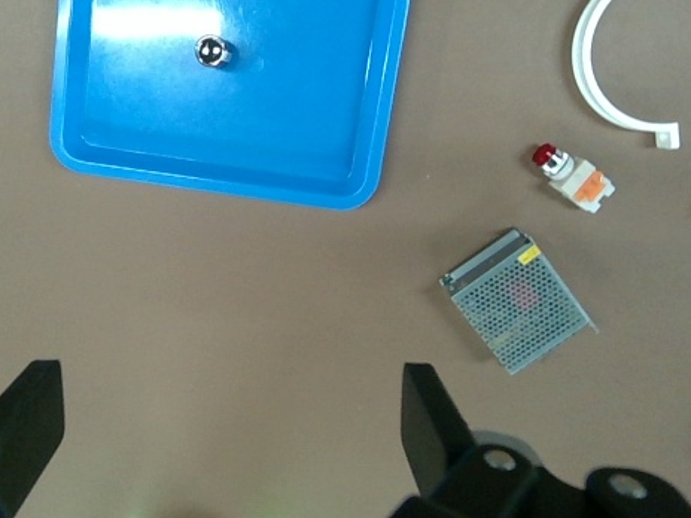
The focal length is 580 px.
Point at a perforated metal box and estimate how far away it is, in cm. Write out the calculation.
Position in the image: (507, 289)
Edges: (480, 252), (550, 349)
Size in pixels = √((550 − 480)² + (349 − 252)²) = 120 px
True size ≈ 12.3 cm
Depth = focal length × true size ÷ size in pixels = 580 × 12.3 ÷ 120 = 59.5 cm
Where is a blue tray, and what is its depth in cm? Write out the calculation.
Position in the image: (304, 3)
Edges: (58, 30), (395, 76)
Size in pixels = √((395 − 58)² + (76 − 30)²) = 340 px
True size ≈ 33.2 cm
Depth = focal length × true size ÷ size in pixels = 580 × 33.2 ÷ 340 = 56.6 cm
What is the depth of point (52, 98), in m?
0.578
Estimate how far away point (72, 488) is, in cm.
68.1
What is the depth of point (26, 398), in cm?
12.9
